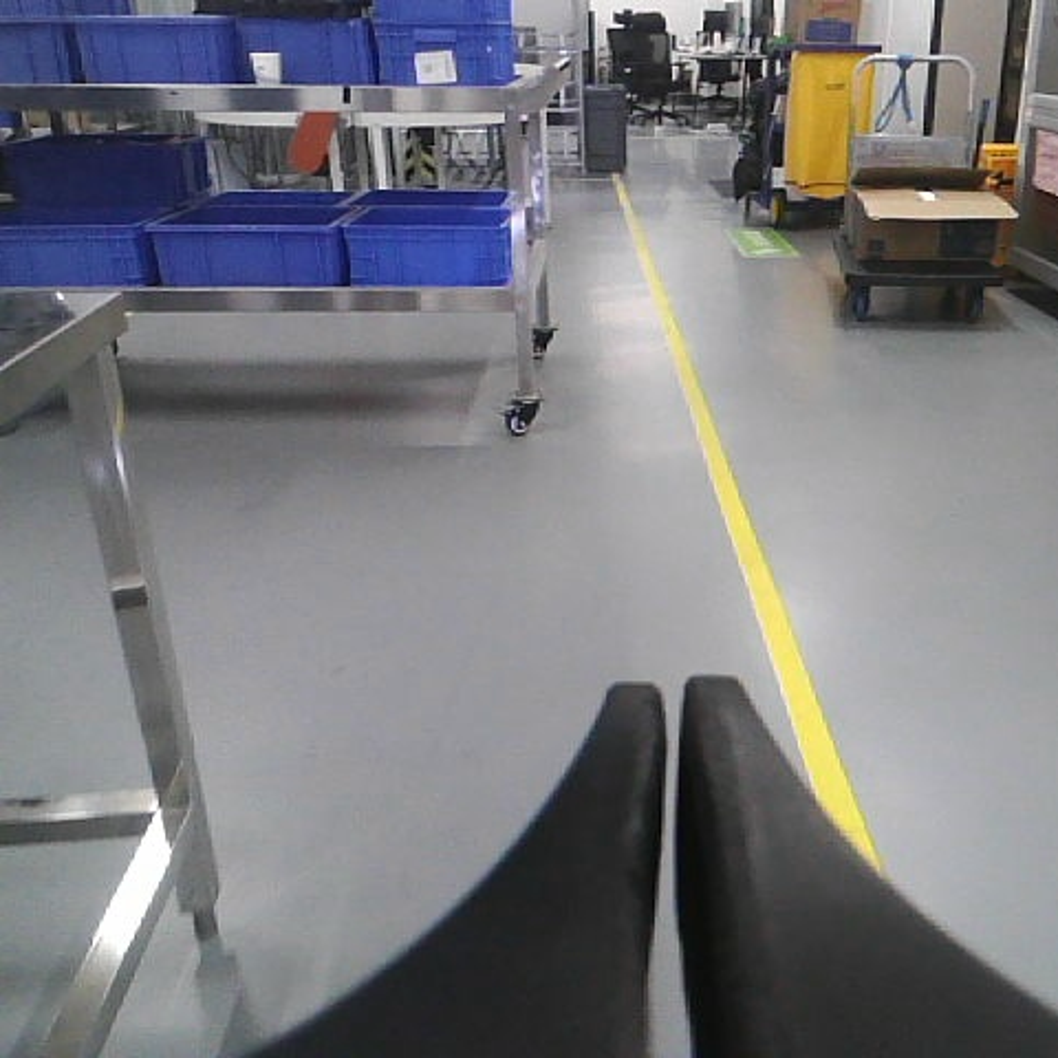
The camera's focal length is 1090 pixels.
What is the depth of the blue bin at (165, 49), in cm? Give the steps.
Actual size ~ 36.3 cm
Endpoints: (80, 49), (236, 49)
Apparent size = 236 - 80 = 156 px
Distance from the camera = focal length * actual size / apparent size = 1090 * 36.3 / 156 = 253.6 cm
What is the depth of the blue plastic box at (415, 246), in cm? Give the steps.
Actual size ~ 42.6 cm
Endpoints: (347, 246), (510, 246)
Apparent size = 510 - 347 = 163 px
Distance from the camera = focal length * actual size / apparent size = 1090 * 42.6 / 163 = 284.9 cm
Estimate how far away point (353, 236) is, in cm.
286.4
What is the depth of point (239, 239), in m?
2.827
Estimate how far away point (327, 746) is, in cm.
161.6
